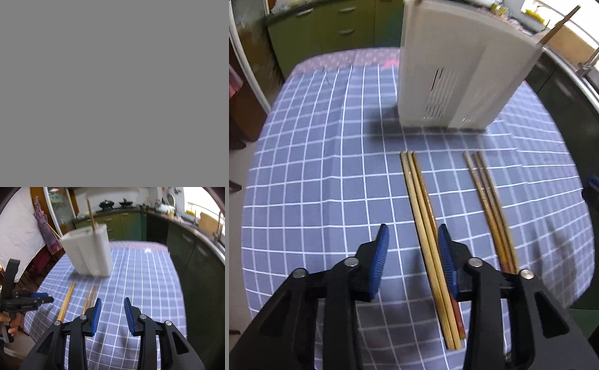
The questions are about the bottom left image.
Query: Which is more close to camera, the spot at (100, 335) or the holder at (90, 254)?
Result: The spot at (100, 335).
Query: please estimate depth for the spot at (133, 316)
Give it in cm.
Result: Roughly 8.1 centimeters.
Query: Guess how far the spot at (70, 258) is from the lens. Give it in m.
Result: Roughly 0.261 meters.
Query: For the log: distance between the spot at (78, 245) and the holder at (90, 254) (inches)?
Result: Roughly 1.7 inches.
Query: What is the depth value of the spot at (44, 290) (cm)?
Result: Roughly 30.9 centimeters.
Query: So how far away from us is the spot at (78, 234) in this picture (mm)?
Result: Roughly 240 millimeters.
